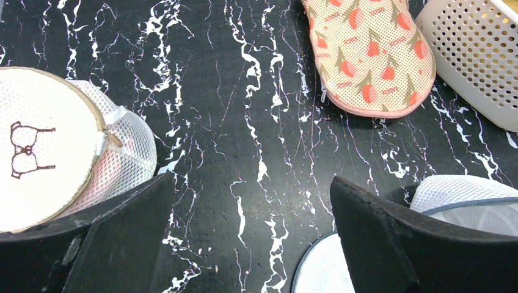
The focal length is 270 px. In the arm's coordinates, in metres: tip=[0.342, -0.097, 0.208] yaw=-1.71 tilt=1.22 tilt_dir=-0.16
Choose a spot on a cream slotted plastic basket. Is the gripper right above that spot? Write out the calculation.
Cream slotted plastic basket: pixel (468, 27)
Spot straight below the gripper: (245, 217)
Offset right in the image ≈ 0.279 m
Offset up in the image ≈ 0.225 m
Image right, in the arm's axes = (cos(yaw), sin(yaw)) = (cos(-1.71), sin(-1.71)) = (-0.139, -0.990)
Image up, in the arm's axes = (-sin(yaw), cos(yaw)) = (0.990, -0.139)
Move = offset right × image right + offset up × image up = 0.279 × (-0.139, -0.990) + 0.225 × (0.990, -0.139) = (0.184, -0.307) m
New position = tip + move = (0.342, -0.097) + (0.184, -0.307) = (0.526, -0.404) m
Distance to move = √(0.184² + (-0.307)²) = 0.358 m
Lined up (within 0.02 m)? 0.358 ≥ 0.02, so no
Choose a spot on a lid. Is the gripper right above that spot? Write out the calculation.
Lid: pixel (52, 137)
Spot straight below the gripper: (245, 217)
Offset right in the image ≈ -0.194 m
Offset up in the image ≈ 0.067 m
Image right, in the arm's axes = (cos(yaw), sin(yaw)) = (cos(-1.71), sin(-1.71)) = (-0.139, -0.990)
Image up, in the arm's axes = (-sin(yaw), cos(yaw)) = (0.990, -0.139)
Move = offset right × image right + offset up × image up = -0.194 × (-0.139, -0.990) + 0.067 × (0.990, -0.139) = (0.093, 0.183) m
New position = tip + move = (0.342, -0.097) + (0.093, 0.183) = (0.435, 0.086) m
Distance to move = √(0.093² + 0.183²) = 0.205 m
Lined up (within 0.02 m)? 0.205 ≥ 0.02, so no
